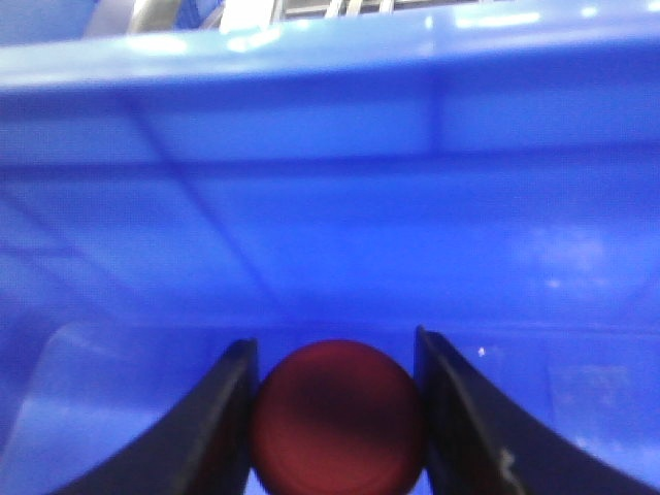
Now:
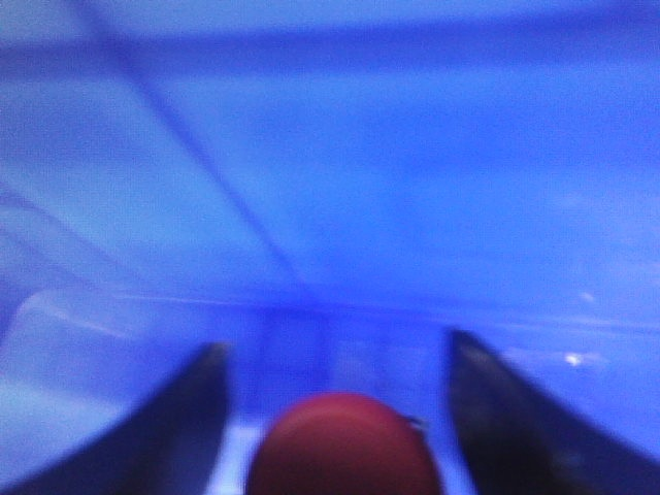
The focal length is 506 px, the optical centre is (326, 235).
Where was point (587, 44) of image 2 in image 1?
[432, 165]
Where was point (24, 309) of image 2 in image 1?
[52, 338]
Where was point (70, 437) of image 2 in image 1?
[99, 438]
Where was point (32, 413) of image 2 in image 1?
[65, 421]
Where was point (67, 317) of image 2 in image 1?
[90, 342]
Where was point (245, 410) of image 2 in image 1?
hidden
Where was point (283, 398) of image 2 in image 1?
hidden
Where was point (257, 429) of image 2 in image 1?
hidden
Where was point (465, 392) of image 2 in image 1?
on the gripper
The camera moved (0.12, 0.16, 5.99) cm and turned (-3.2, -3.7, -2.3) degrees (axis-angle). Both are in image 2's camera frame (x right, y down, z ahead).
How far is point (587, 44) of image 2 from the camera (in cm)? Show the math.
In image 1: (432, 165)
Lens distortion: small
Without the rotation = (432, 165) rotated by (3.2, 3.7, 2.3) degrees = (471, 140)
Parallax in x = 471 - 587 = -116 px
Pixels from centre = 471 - 326 = 145 px
Depth = (focal length * move right - pixels from centre * move ahead) / parallax = (506 * 0.12 - 145 * 5.99) / (-116) = (60.72 - 868.55) / (-116) = -807.83 / (-116) = 7.0 cm
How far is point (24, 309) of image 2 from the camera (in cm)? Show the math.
In image 1: (52, 338)
Lens distortion: small
Without the rotation = (52, 338) rotated by (3.2, 3.7, 2.3) degrees = (92, 296)
Parallax in x = 92 - 24 = 68 px
Pixels from centre = 92 - 326 = -234 px
Depth = (focal length * move right - pixels from centre * move ahead) / parallax = (506 * 0.12 - (-234) * 5.99) / 68 = (60.72 - (-1401.66)) / 68 = 1462.38 / 68 = 21.5 cm
